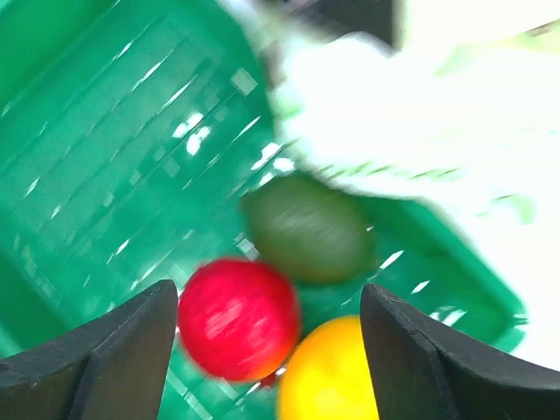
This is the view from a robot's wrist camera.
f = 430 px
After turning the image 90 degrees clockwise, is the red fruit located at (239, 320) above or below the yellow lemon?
above
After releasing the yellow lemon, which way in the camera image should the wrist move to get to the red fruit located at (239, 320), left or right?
left
